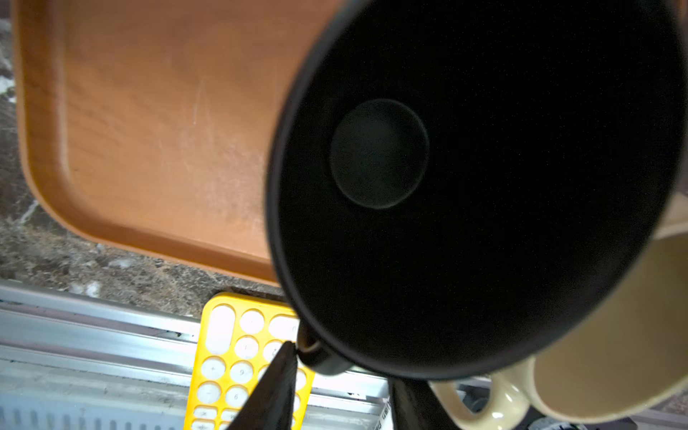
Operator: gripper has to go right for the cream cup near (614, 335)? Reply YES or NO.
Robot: YES.
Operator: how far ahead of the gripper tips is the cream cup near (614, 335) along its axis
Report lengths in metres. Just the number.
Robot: 0.015
